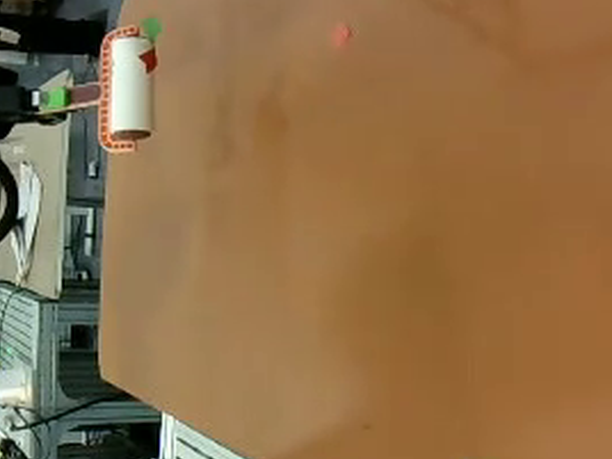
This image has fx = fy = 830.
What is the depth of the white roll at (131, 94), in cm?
88.8
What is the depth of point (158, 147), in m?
1.088
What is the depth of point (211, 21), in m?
0.951
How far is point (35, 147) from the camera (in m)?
2.323
